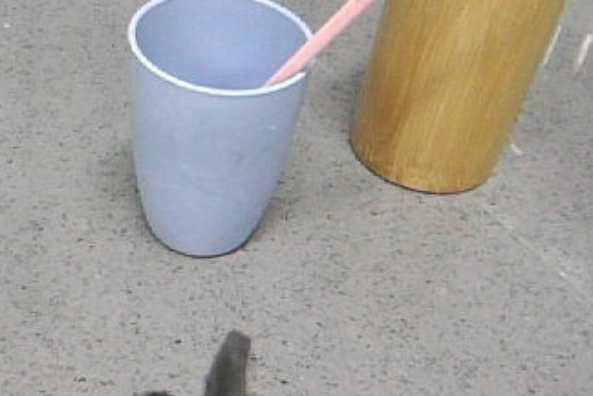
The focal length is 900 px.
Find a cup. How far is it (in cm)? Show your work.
Location: (213, 132)
Edge pixels: (134, 122), (295, 122)
Size in pixels = 295 - 134 = 161 px
Real size ~ 6.8 cm
Distance from the camera = focal length * real size / size in pixels = 900 * 6.8 / 161 = 38.0 cm
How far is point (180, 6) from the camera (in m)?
0.39
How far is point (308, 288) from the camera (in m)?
0.42
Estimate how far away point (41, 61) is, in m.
0.53
